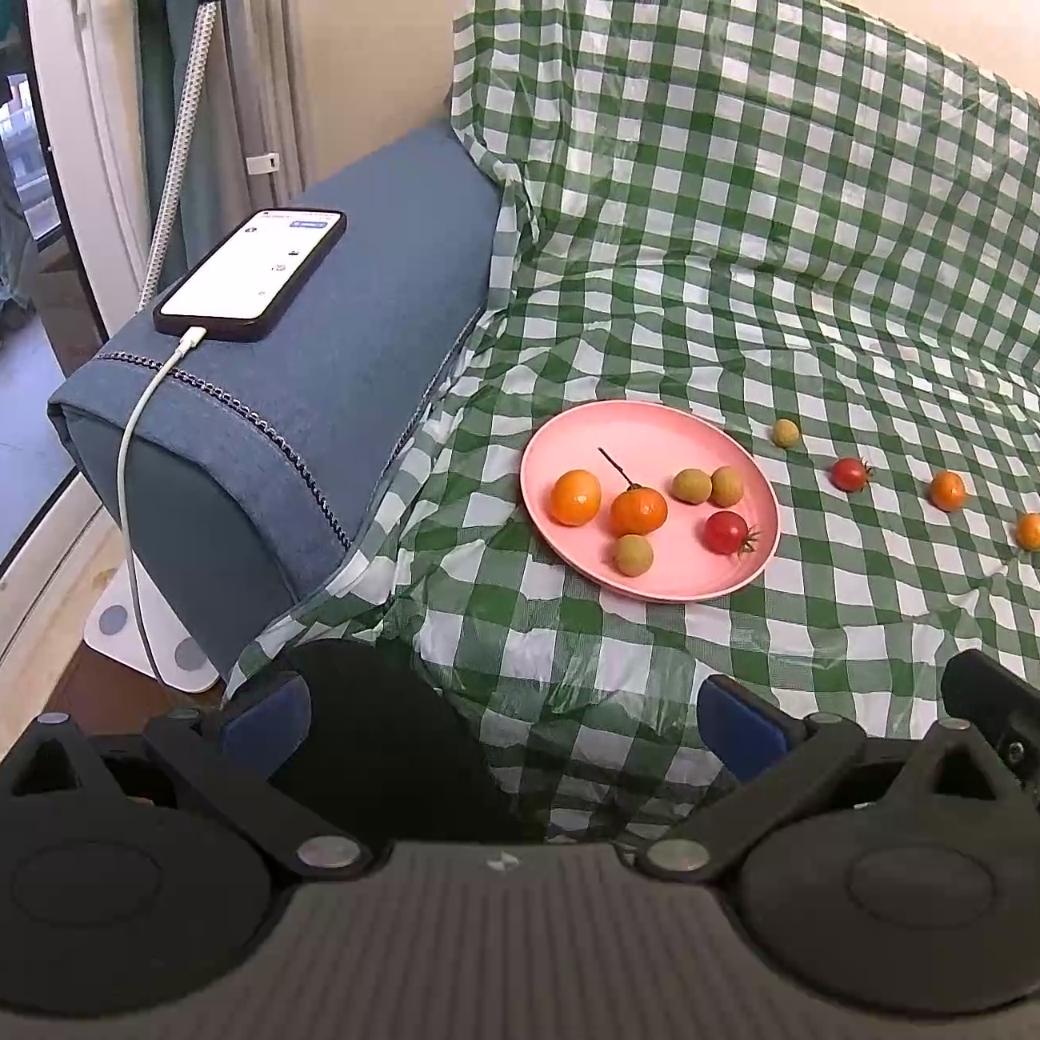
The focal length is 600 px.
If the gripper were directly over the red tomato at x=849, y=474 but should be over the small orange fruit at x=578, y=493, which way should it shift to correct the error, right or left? left
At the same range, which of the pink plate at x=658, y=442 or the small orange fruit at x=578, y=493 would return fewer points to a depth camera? the small orange fruit
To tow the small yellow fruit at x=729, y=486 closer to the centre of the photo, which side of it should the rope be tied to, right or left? left
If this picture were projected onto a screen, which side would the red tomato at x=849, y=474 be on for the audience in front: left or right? right
